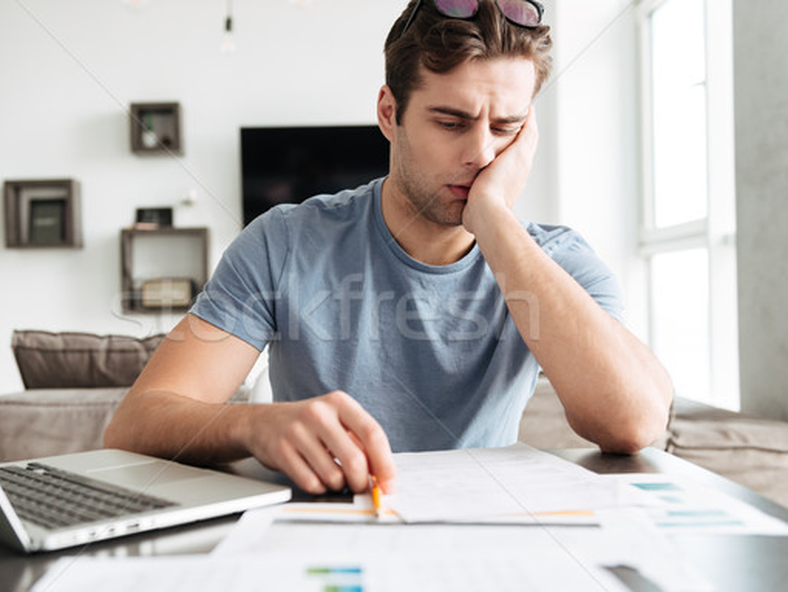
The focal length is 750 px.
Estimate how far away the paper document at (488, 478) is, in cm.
64.9
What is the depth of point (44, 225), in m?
4.77
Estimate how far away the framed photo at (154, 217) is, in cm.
472.9
